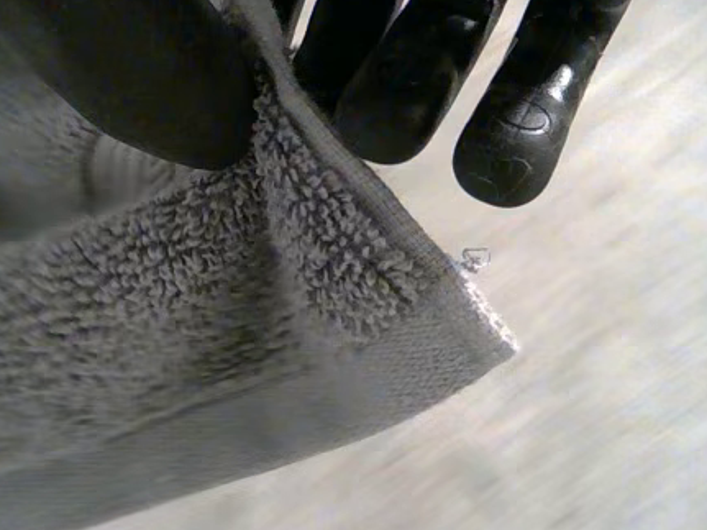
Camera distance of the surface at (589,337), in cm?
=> 56.5 centimeters.
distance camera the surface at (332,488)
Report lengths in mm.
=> 513 millimeters.
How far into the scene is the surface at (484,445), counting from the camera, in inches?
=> 21.0 inches.
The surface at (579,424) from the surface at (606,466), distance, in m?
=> 0.036 meters.
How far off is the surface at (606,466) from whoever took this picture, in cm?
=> 53.4 centimeters.
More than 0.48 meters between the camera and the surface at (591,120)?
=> Yes.
